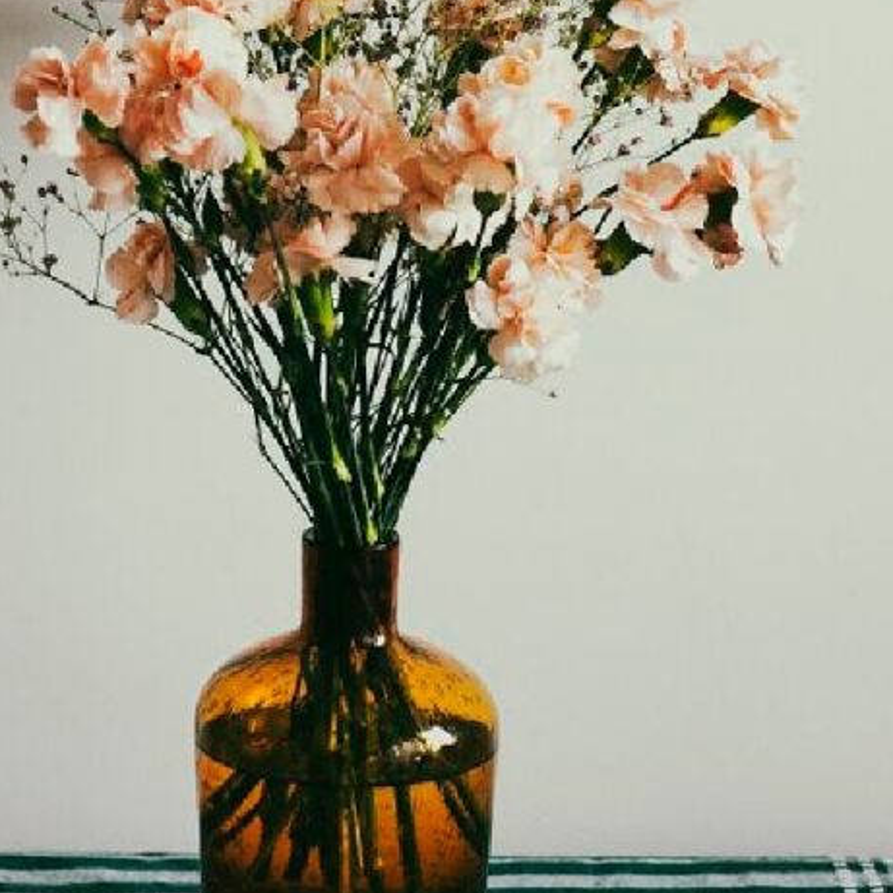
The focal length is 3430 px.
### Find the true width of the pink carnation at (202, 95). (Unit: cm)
6 cm

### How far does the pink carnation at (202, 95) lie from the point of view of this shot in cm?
123 cm

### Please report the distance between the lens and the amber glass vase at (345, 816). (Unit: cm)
136 cm

